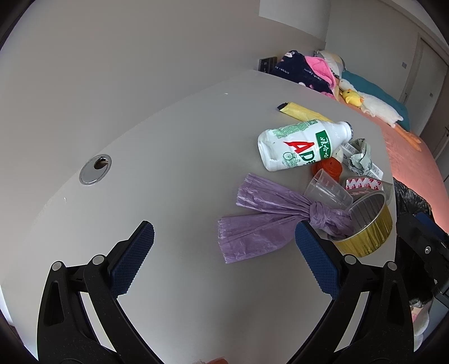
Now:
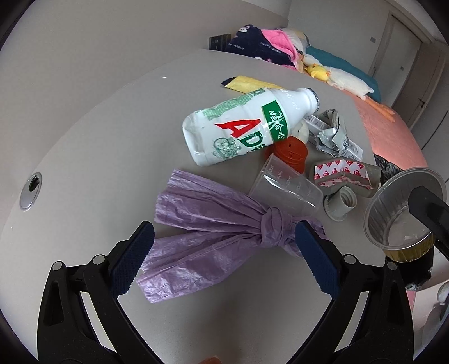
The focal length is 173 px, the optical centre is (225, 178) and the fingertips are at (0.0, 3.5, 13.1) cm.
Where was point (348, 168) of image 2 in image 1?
[369, 184]
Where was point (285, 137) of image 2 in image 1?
[328, 157]
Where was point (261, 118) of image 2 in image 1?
[315, 141]
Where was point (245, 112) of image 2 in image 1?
[304, 136]
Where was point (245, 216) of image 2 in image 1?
[300, 205]
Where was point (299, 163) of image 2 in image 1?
[336, 176]
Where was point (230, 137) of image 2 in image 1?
[294, 152]
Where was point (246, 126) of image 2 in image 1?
[304, 146]
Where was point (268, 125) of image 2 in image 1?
[318, 147]
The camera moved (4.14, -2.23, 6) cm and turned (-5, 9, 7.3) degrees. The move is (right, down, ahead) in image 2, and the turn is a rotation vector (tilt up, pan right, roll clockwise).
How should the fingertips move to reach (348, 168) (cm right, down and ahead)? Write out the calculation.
Same point in image 1: (369, 184)
Lens distortion: too large to triangulate
Estimated depth ≈ 15.6 cm
Right of the camera ≈ 13.5 cm
Down from the camera ≈ -1.1 cm
Offset = (right, down, depth) - fingertips = (13.5, -1.1, 15.6) - (0.0, 3.5, 13.1) = (13.5, -4.6, 2.5) cm
Between the fingers? no
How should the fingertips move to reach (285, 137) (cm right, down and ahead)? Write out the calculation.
Same point in image 1: (328, 157)
Lens distortion: too large to triangulate
Estimated depth ≈ 15.3 cm
Right of the camera ≈ 5.6 cm
Down from the camera ≈ -3.8 cm
Offset = (right, down, depth) - fingertips = (5.6, -3.8, 15.3) - (0.0, 3.5, 13.1) = (5.6, -7.3, 2.2) cm
Between the fingers? no
